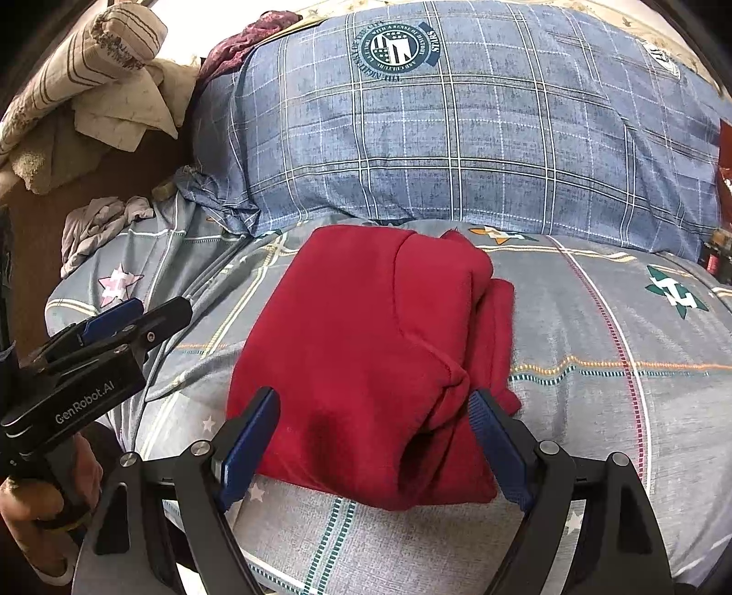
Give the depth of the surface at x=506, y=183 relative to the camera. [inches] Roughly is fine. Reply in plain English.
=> Seen from the camera, the surface at x=506, y=183 lies at a depth of 14 in.
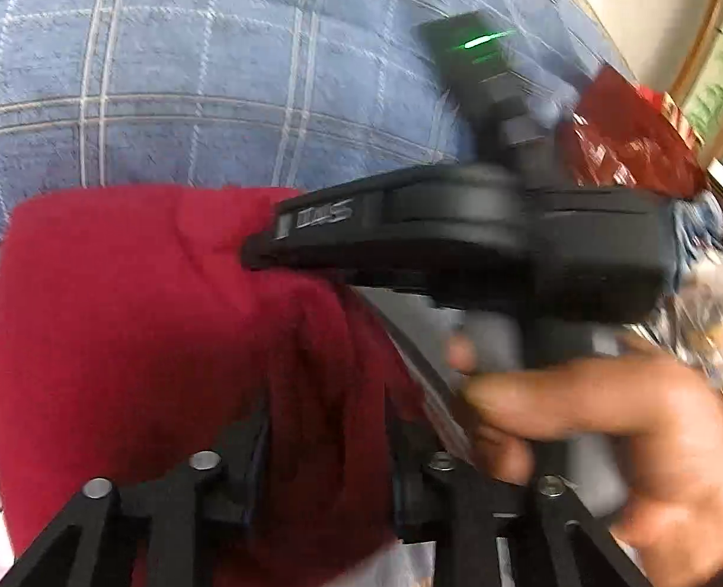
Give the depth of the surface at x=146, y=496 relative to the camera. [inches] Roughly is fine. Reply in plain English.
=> Seen from the camera, the surface at x=146, y=496 lies at a depth of 3 in.
